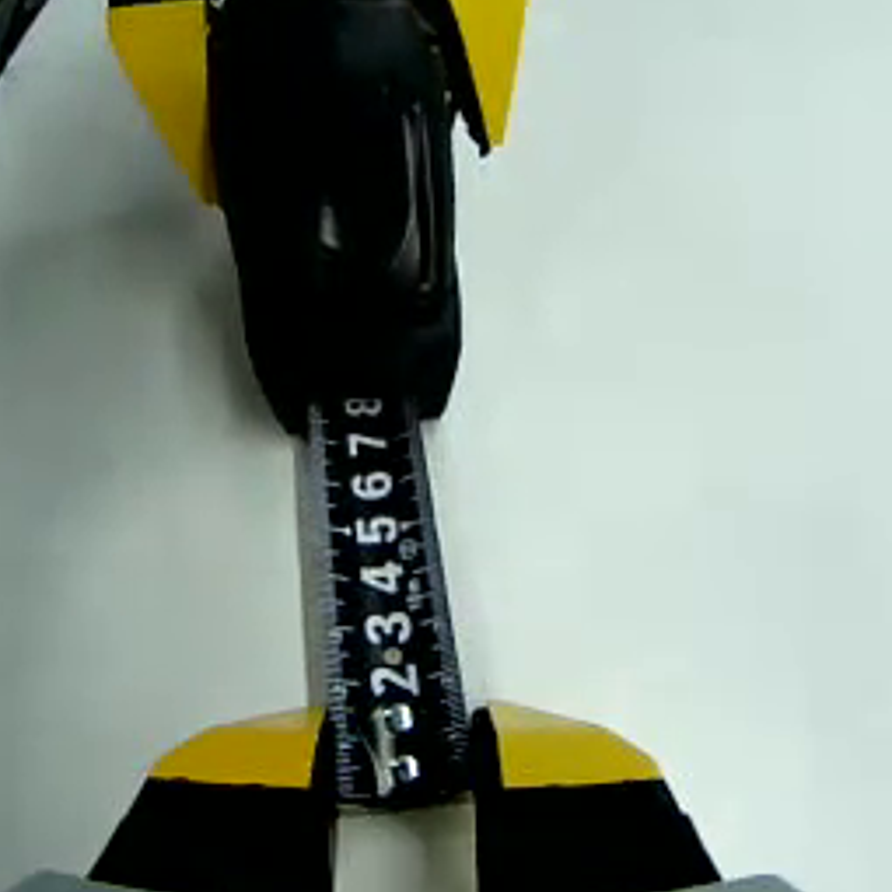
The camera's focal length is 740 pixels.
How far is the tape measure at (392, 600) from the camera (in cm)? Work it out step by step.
Real size ≈ 2.3 cm
Endpoints: (318, 610), (446, 594)
Size in pixels = √((446 - 318)² + (610 - 594)²) = 129 px
Distance = focal length · real size / size in pixels = 740 · 2.3 / 129 = 13.2 cm
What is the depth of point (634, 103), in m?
0.255
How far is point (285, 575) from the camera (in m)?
0.148
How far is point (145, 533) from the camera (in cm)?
15.5
